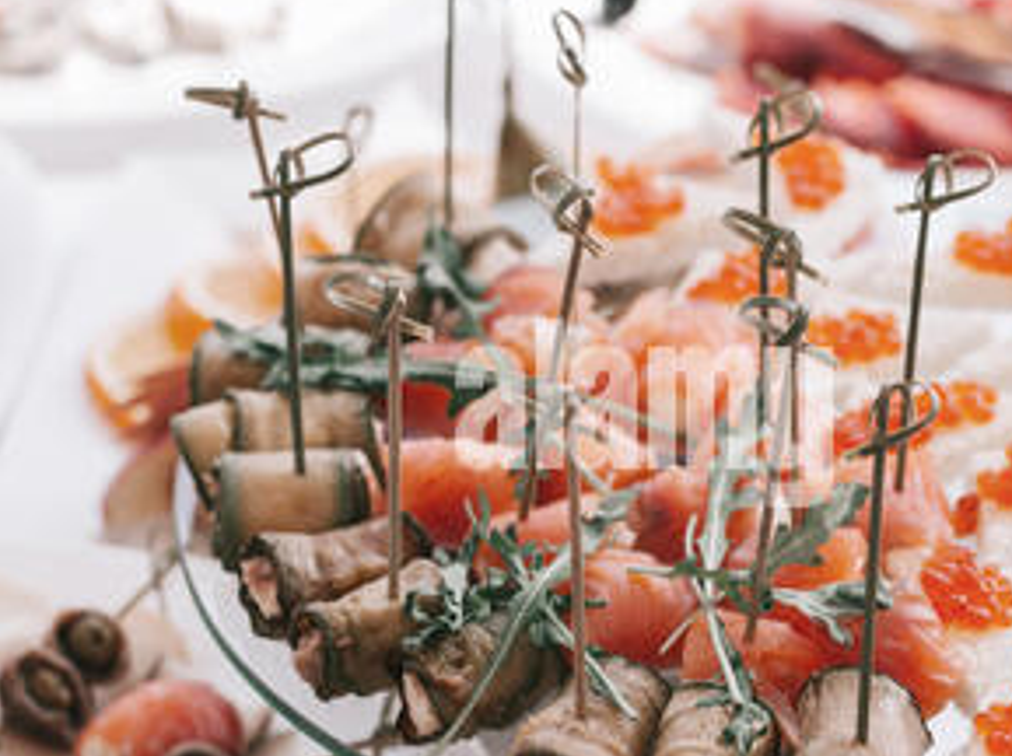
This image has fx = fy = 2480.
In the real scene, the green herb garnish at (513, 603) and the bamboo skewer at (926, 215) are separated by 137 mm, point to point.
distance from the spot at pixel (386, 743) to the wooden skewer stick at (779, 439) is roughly 120 mm
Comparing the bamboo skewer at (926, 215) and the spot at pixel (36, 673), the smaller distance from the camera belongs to the bamboo skewer at (926, 215).
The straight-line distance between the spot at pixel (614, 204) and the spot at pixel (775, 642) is 234 mm.
